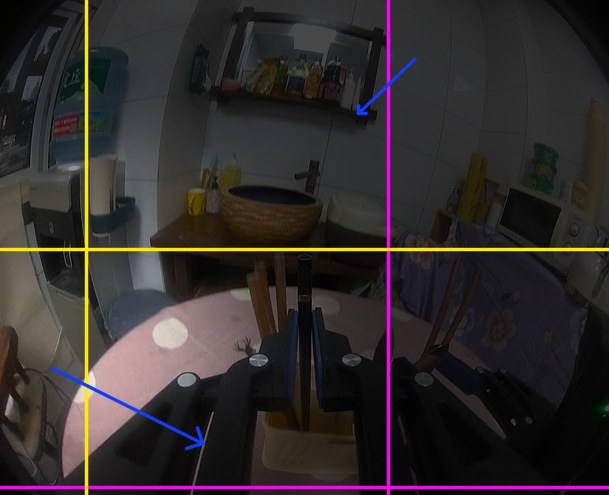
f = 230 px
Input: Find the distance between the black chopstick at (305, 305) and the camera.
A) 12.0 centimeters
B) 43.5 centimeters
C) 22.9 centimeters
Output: A)
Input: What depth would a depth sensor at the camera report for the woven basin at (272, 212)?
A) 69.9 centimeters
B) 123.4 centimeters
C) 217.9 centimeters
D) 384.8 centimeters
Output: A)
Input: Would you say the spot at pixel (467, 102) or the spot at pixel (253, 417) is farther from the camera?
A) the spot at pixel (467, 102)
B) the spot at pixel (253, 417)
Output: A)
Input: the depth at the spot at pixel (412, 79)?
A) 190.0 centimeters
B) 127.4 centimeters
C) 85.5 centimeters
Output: C)
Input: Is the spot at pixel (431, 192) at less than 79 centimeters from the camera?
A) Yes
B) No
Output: B)
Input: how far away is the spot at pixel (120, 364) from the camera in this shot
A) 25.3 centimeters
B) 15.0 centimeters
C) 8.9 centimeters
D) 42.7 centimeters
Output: A)
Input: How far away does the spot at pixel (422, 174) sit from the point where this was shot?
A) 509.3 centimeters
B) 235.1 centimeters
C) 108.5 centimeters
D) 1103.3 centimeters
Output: C)
